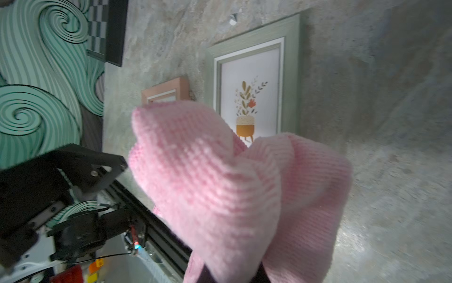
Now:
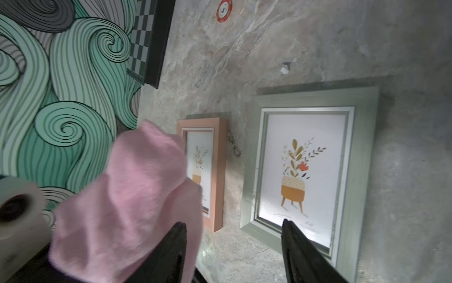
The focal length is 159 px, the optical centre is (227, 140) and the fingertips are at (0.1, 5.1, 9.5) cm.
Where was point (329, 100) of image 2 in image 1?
[265, 36]
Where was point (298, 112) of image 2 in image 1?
[244, 54]
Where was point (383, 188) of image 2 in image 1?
[311, 105]
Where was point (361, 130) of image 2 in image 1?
[290, 56]
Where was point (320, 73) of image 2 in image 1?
[261, 18]
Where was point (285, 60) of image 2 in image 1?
[233, 12]
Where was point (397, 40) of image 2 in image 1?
out of view
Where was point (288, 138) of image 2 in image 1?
[238, 81]
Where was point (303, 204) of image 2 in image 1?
[253, 137]
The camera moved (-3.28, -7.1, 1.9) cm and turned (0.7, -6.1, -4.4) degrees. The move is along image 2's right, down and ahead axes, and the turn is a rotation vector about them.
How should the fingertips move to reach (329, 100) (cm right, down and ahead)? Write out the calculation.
Same point in image 1: (265, 36)
Lens distortion: small, but non-square pixels can throw off triangulation
Depth by eye ~ 18.1 cm
Right of the camera ~ 11.7 cm
Down from the camera ~ -4.3 cm
Offset = (right, down, depth) - fingertips = (11.7, -4.3, 18.1) - (0.1, 5.1, 9.5) = (11.6, -9.4, 8.6) cm
Between the fingers? no
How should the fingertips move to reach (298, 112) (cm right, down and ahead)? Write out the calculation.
Same point in image 1: (244, 54)
Lens distortion: small, but non-square pixels can throw off triangulation
Depth by eye ~ 20.2 cm
Right of the camera ~ 9.1 cm
Down from the camera ~ -3.3 cm
Offset = (right, down, depth) - fingertips = (9.1, -3.3, 20.2) - (0.1, 5.1, 9.5) = (9.0, -8.4, 10.7) cm
Between the fingers? no
